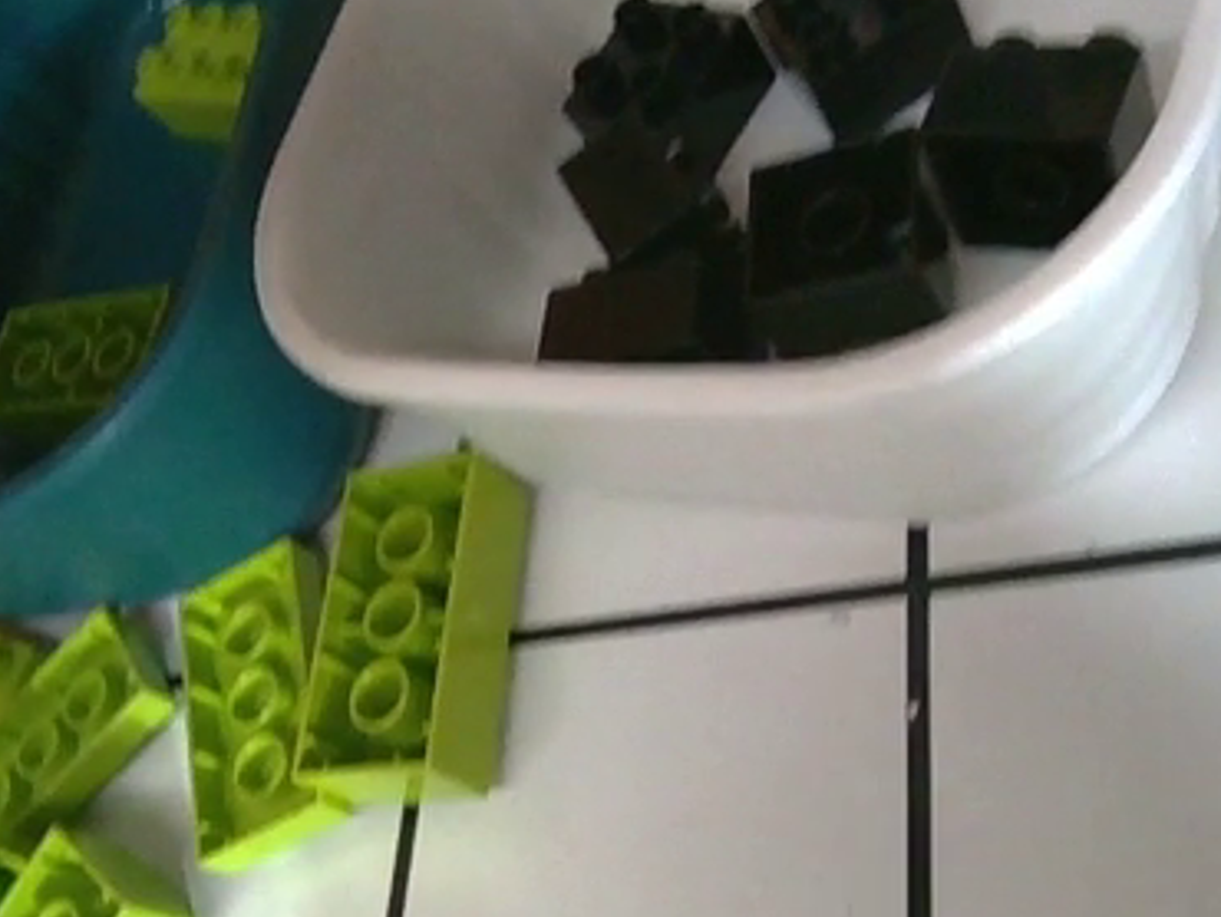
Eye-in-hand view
**Question:** A person stands in front of the camera, facing it. Which of their hands, left or right, is farther from the white tray @ 420,229?
**Answer:** Left.

**Question:** If only the right half of the picture were kept, would the part of the white tray @ 420,229 be cropped out?
**Answer:** Yes.

